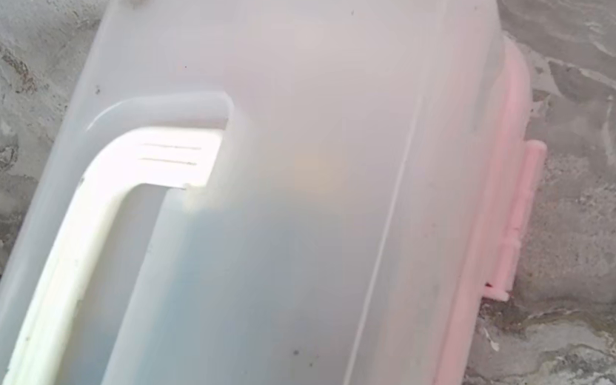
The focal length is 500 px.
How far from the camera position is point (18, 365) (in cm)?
15.2

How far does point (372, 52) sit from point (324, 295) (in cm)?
6.0

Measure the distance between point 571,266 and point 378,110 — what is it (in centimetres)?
13.8

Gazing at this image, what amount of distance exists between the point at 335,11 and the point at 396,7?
0.056 ft

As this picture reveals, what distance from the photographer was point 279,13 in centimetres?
14.5

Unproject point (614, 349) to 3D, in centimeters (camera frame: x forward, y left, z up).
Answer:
(20.0, -12.0, -5.8)

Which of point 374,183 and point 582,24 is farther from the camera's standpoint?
point 582,24

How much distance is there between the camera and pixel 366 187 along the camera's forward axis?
12.2 centimetres

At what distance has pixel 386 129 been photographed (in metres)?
0.12

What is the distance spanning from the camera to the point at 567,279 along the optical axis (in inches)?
8.43

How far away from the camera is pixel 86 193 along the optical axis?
15.4 cm

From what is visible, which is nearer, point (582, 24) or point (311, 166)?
point (311, 166)

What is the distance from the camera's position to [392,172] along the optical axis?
0.12 m

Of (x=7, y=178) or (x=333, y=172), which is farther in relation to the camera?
(x=7, y=178)

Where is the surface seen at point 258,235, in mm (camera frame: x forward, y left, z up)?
(129, 14, -11)

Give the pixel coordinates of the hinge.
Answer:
(519, 218)

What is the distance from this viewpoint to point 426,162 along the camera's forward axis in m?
0.12

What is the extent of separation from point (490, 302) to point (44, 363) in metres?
0.18
